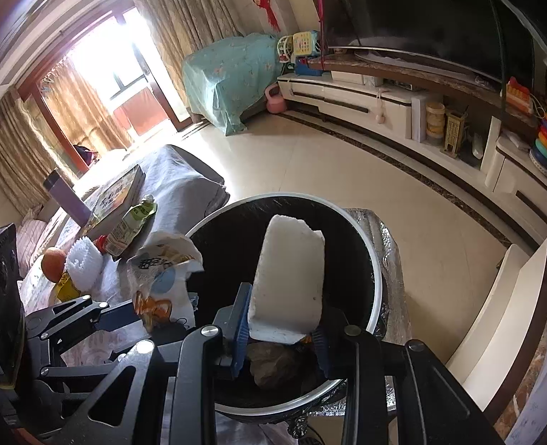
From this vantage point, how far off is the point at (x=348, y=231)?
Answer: 0.18 m
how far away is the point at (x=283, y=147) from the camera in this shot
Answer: 1.30 m
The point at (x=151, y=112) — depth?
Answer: 2.71 m
